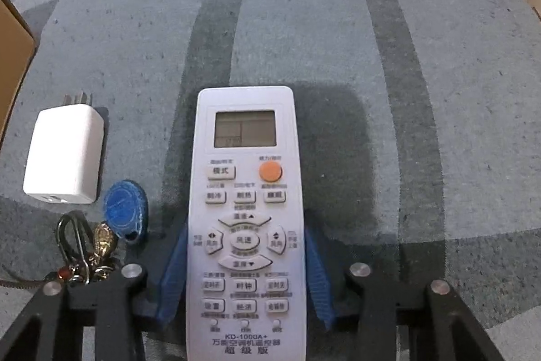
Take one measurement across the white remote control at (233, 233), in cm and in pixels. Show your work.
Real size ≈ 4.6 cm
Endpoints: (189, 233), (303, 233)
Size in the image = 303 - 189 = 114 px
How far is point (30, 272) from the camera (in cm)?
11.5
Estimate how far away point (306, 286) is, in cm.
9.7
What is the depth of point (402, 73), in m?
0.144
